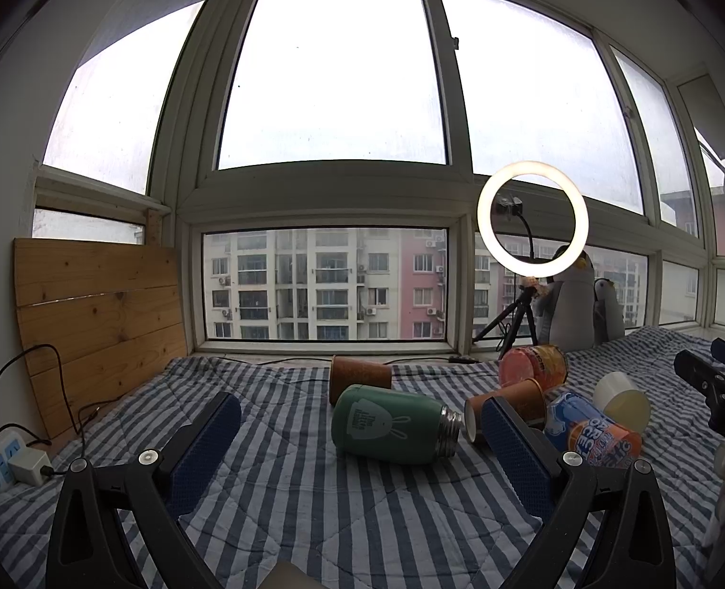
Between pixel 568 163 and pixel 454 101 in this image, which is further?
pixel 568 163

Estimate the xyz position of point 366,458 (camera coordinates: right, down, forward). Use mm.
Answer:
(4, 171, 271)

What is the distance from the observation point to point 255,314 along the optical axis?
28.31 inches

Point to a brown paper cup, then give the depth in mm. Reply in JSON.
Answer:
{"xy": [358, 376], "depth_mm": 386}

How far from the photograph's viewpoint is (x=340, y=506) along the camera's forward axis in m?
0.198

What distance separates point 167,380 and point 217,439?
0.471 metres

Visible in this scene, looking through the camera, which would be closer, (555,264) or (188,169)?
(555,264)

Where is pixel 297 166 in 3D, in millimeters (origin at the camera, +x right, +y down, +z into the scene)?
(-149, -299, 622)

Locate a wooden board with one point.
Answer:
(99, 317)

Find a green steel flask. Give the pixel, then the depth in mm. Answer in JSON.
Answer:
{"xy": [389, 431], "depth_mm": 249}

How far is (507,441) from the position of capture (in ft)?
0.273

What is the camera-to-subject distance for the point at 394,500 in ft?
0.670

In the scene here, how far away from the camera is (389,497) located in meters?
0.209

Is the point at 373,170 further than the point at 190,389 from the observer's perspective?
Yes

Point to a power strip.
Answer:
(4,459)

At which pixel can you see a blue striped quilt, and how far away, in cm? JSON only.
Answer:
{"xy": [284, 497], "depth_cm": 20.2}

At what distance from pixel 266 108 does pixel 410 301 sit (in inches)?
25.20

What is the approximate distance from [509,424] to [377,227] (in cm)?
64.6

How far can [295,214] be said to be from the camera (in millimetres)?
639

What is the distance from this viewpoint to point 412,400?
26.8cm

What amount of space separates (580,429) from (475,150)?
2.354ft

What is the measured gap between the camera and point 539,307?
657mm
